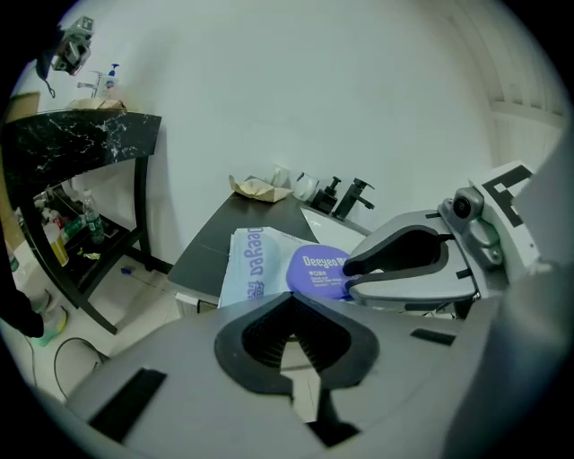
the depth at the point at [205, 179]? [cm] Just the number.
45.6
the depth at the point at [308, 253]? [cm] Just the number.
15.0
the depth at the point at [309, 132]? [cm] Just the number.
41.7
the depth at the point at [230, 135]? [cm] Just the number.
39.1
